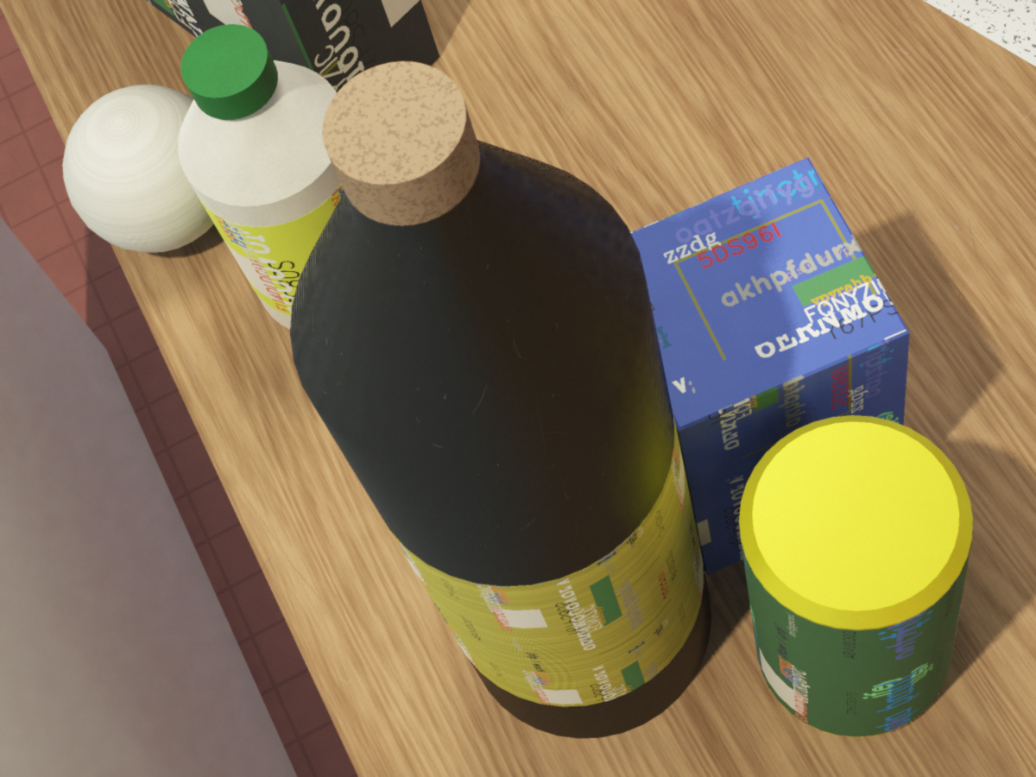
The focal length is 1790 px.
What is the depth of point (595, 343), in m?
0.411
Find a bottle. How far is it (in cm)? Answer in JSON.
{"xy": [505, 406], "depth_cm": 40.5}
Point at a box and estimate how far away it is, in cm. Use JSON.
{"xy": [765, 334], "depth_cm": 53.9}
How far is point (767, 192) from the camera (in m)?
0.560
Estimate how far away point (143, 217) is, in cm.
69.3
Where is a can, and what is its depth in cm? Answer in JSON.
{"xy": [855, 571], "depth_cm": 50.5}
